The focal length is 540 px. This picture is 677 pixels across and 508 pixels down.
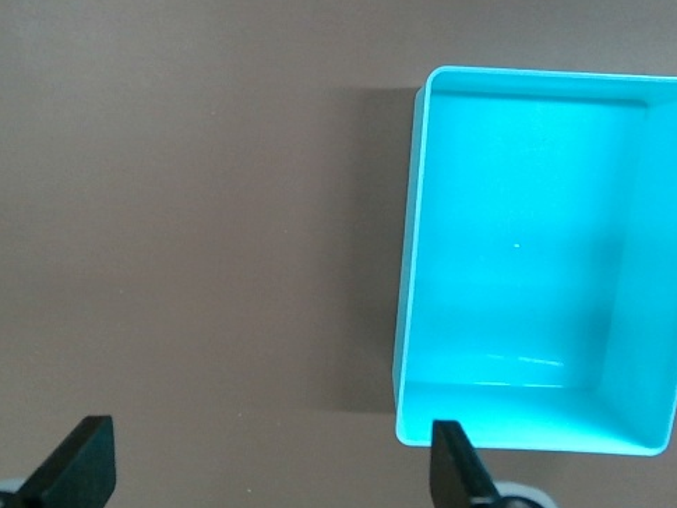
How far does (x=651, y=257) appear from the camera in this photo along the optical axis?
0.506 meters

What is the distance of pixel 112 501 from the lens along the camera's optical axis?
0.604 meters

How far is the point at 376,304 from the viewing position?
0.555 meters

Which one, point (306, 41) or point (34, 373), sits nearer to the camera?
point (306, 41)

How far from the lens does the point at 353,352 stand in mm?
567

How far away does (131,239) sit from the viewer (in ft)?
1.738

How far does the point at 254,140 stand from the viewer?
510 millimetres

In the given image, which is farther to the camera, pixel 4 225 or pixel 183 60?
pixel 4 225

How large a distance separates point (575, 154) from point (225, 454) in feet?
1.564

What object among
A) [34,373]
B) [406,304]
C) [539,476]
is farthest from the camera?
[539,476]

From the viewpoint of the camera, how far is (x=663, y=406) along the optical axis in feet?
1.596

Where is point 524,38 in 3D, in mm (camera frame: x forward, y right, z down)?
(496, 170, -198)

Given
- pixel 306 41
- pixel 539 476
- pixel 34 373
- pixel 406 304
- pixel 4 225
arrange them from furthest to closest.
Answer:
pixel 539 476, pixel 34 373, pixel 4 225, pixel 306 41, pixel 406 304

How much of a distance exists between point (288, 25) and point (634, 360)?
45.3cm

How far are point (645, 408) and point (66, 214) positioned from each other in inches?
22.84

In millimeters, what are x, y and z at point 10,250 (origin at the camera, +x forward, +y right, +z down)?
(528, -332, -3)

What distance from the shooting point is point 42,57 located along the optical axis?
1.588 feet

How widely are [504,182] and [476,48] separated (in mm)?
128

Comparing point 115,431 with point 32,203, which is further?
point 115,431

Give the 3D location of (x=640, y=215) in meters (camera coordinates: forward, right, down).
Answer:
(0.523, 0.286, -0.037)

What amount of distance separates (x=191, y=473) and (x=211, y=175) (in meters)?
0.333

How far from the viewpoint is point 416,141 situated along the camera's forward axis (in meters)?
0.479

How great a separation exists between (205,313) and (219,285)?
0.034m
